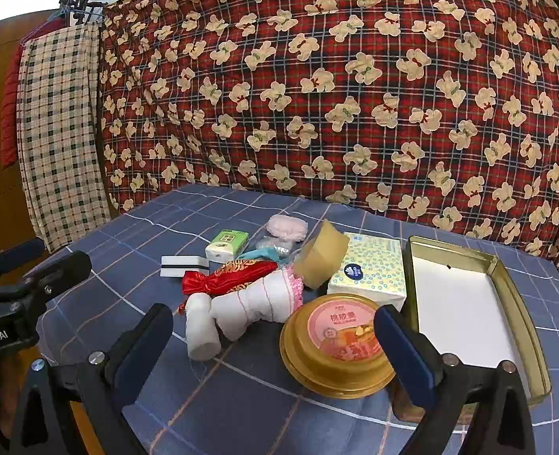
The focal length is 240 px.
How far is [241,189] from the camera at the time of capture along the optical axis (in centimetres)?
70.0

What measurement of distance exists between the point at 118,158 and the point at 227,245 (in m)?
0.783

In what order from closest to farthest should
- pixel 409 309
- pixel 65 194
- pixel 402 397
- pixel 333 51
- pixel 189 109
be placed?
pixel 402 397, pixel 409 309, pixel 333 51, pixel 189 109, pixel 65 194

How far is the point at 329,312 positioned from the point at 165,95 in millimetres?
724

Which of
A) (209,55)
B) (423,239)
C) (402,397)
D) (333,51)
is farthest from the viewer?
(209,55)

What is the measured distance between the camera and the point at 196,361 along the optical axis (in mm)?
215

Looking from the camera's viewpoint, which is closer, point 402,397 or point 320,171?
point 402,397

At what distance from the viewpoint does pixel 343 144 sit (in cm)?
50.8

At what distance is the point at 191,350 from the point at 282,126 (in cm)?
49.3

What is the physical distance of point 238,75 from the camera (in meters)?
0.508

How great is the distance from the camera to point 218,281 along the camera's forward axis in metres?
0.279

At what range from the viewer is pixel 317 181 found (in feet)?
1.892

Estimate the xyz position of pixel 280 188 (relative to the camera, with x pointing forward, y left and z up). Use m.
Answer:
(0.626, -0.003, 0.101)

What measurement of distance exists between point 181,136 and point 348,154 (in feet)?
1.629

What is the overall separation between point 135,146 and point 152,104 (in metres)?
0.200

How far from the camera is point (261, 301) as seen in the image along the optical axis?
23.1 cm

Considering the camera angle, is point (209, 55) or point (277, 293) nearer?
point (277, 293)

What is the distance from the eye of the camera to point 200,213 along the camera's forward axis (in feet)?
1.765

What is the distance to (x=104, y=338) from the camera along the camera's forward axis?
0.705ft

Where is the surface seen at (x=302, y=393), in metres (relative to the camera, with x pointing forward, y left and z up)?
(0.188, -0.023, -0.154)

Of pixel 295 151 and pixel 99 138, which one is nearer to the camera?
pixel 295 151

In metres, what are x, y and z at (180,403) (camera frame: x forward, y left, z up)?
(0.169, 0.091, -0.162)

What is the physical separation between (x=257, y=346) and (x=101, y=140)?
1031 mm
